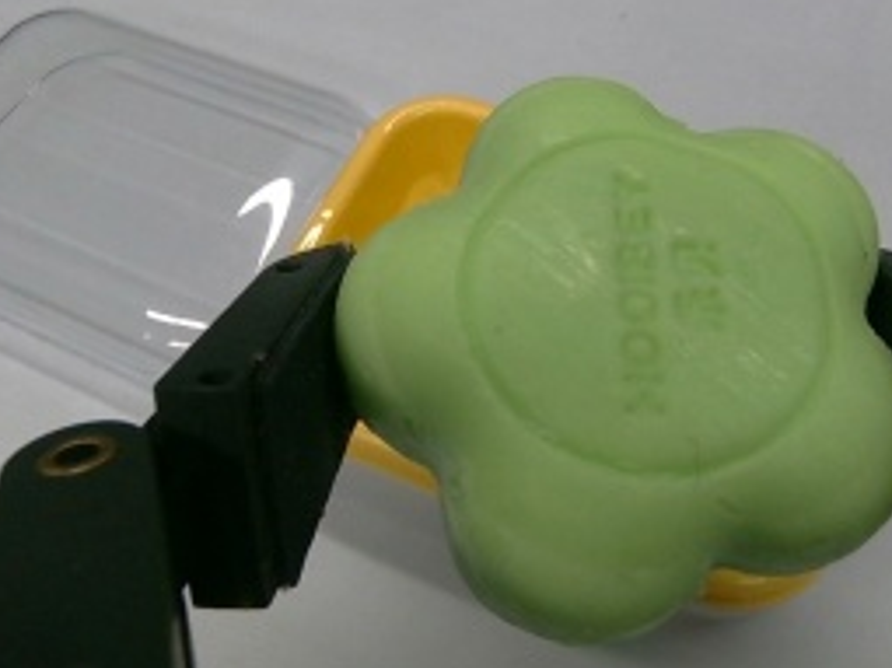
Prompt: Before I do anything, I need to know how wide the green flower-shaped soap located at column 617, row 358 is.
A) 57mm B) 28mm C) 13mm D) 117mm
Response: A) 57mm

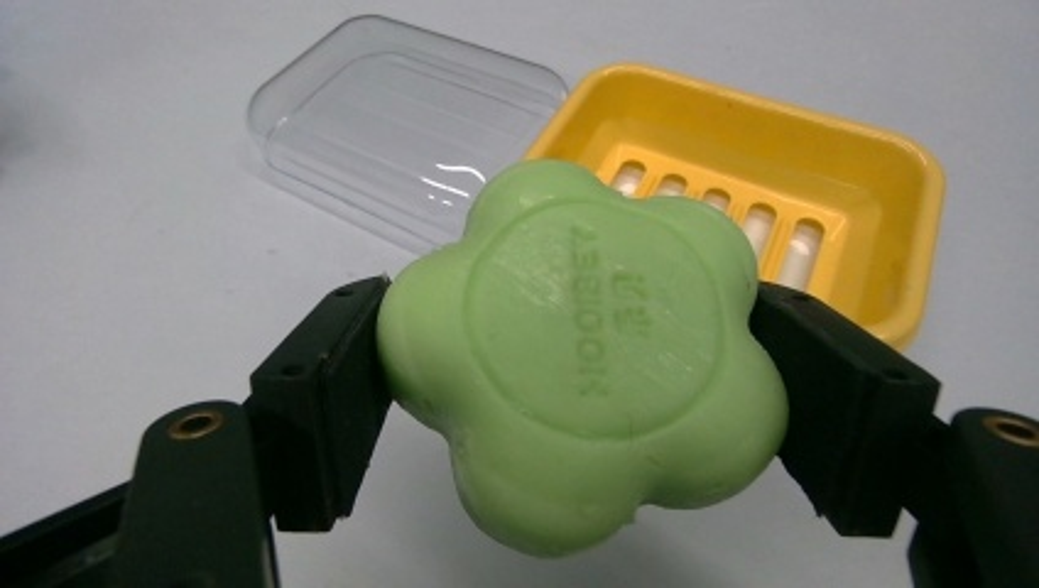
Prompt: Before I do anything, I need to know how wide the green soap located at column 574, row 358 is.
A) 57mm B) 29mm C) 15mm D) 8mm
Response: A) 57mm

